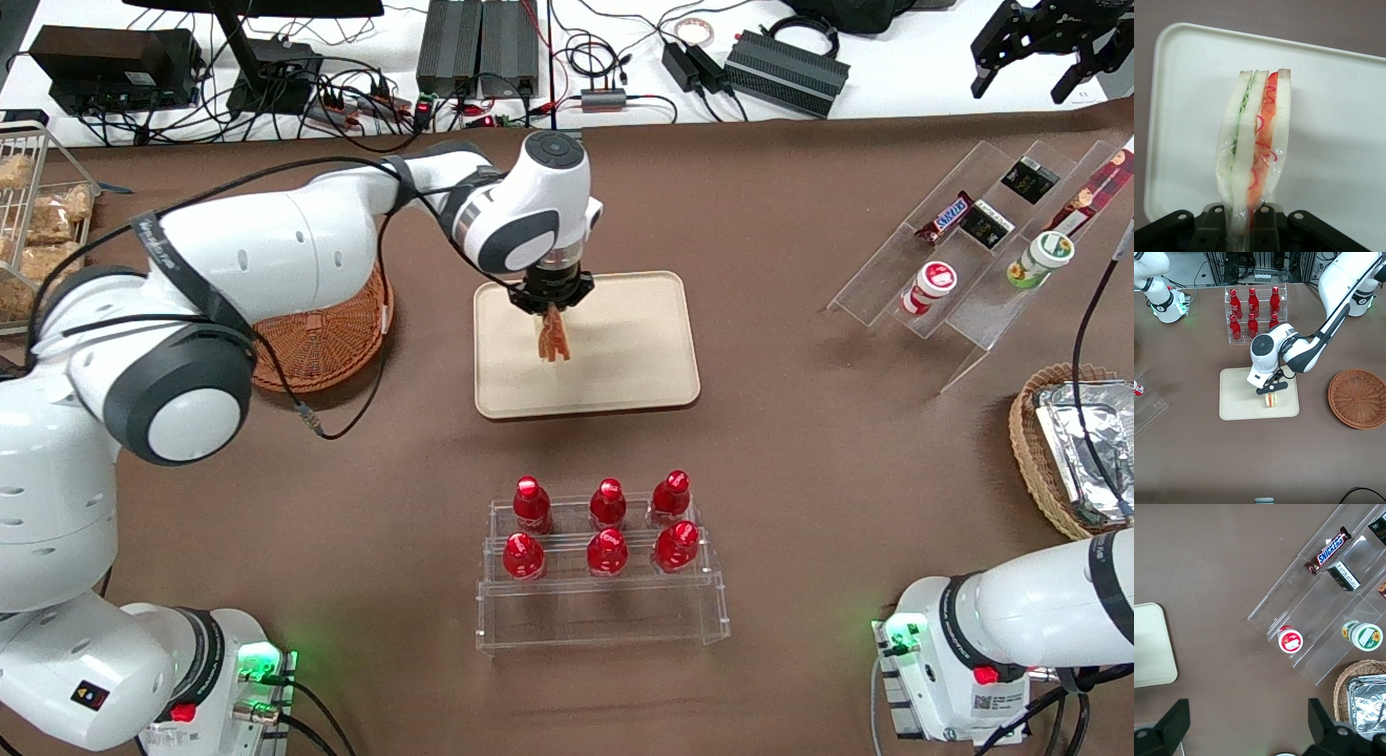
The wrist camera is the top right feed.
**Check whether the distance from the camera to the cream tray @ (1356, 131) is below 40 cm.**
yes

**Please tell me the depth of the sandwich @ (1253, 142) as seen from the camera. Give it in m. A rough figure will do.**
approx. 0.14 m

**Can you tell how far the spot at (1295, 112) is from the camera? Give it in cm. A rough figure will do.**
approx. 25 cm

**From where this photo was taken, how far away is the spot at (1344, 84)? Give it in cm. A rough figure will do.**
approx. 24 cm

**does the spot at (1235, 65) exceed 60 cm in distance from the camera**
no

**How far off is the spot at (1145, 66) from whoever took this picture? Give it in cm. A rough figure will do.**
approx. 25 cm

